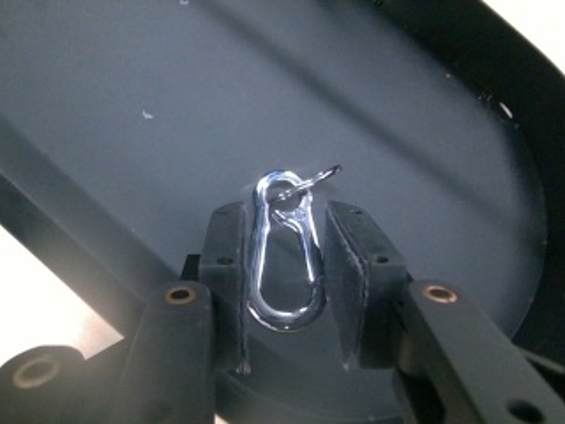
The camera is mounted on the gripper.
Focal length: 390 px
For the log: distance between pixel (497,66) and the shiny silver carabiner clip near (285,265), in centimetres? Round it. Approx. 10 centimetres.
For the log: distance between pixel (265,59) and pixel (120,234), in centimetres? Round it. Approx. 9 centimetres.
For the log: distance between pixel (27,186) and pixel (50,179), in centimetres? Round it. Approx. 1 centimetre.
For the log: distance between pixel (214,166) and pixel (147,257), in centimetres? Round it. Approx. 4 centimetres.
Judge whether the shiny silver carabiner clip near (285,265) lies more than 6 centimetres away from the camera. Yes.
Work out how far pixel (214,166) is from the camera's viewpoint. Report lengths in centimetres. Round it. Approx. 15 centimetres.
